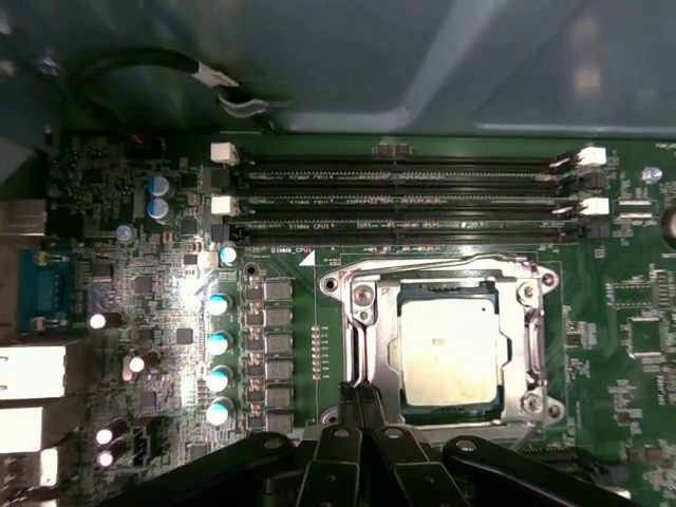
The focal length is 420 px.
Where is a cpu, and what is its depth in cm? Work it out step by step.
Pixel: (449, 354)
Opposite edges: (443, 299), (448, 406)
Apparent size = √((448 − 443)² + (406 − 299)²) = 107 px
Actual size ≈ 4.3 cm
Distance = focal length × actual size / apparent size = 420 × 4.3 / 107 = 16.9 cm
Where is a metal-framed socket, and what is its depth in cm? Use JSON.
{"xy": [536, 349], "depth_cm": 17.4}
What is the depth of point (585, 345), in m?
0.183
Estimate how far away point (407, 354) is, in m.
0.169
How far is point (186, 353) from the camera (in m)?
0.169
